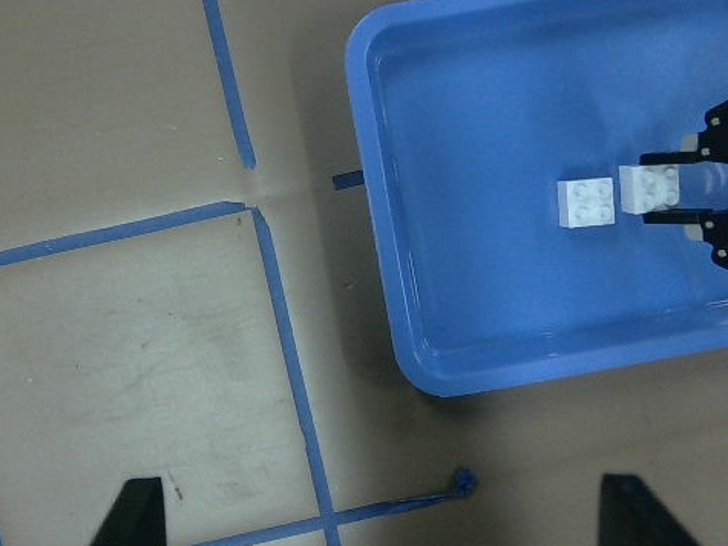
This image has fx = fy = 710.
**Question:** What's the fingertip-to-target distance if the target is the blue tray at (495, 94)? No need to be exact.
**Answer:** Around 15 in, I'd say.

